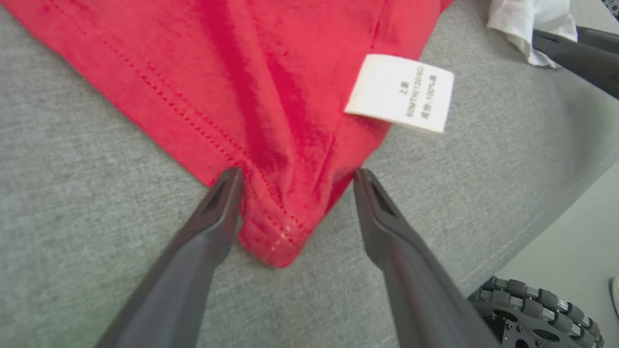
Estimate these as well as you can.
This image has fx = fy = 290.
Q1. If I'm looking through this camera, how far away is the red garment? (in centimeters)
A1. I'd say 9.7 centimeters.

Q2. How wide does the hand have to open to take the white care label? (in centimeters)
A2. 3.1 centimeters

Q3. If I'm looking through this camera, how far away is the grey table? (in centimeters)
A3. 7.0 centimeters.

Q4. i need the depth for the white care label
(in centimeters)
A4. The white care label sits about 9.5 centimeters away.

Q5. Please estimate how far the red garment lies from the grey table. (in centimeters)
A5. It's about 7.2 centimeters.

